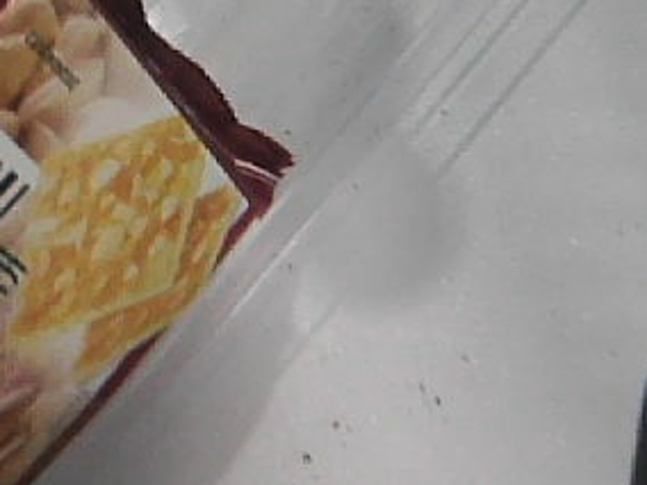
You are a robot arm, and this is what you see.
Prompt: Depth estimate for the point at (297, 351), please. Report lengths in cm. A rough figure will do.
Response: 33 centimetres

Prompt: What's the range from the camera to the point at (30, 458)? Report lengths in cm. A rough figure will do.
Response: 30 centimetres

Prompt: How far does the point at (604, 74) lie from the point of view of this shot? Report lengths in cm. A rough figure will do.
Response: 35 centimetres

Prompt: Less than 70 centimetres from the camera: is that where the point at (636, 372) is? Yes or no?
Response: Yes

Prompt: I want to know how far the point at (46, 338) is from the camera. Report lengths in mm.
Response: 285 millimetres

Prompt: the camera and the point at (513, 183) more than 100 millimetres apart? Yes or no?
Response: Yes

